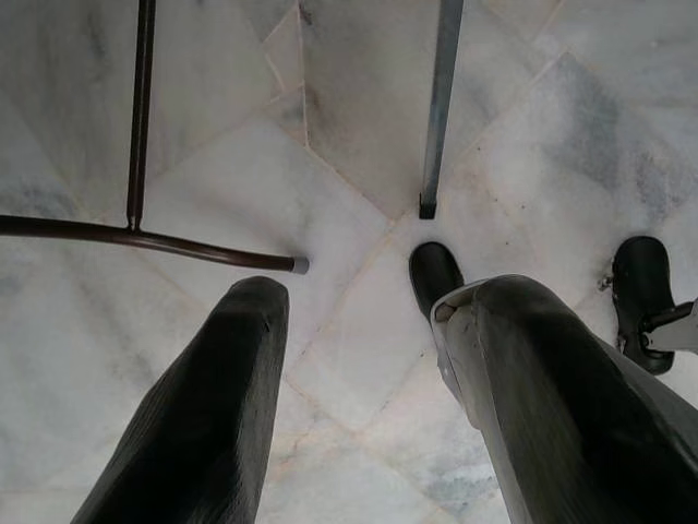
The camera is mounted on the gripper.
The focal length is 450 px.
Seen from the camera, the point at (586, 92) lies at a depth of 24 in.
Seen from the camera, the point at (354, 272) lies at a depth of 26 in.
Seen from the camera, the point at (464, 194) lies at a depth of 25 in.
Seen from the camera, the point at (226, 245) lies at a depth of 26 in.
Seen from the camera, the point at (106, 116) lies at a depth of 26 in.
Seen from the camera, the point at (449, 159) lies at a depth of 25 in.
